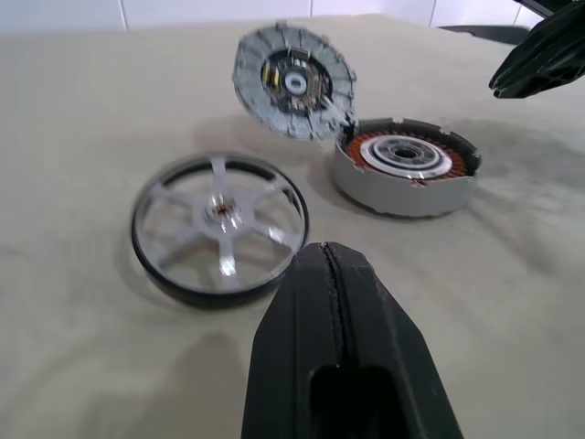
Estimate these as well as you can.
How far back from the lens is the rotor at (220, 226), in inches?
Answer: 6.0 inches
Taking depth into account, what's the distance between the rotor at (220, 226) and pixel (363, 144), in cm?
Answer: 11.2 centimetres
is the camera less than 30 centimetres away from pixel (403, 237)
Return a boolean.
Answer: true
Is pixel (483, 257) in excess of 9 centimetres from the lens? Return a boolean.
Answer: true
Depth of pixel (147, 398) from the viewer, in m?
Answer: 0.116 metres
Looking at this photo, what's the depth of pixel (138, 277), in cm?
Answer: 15.6 centimetres
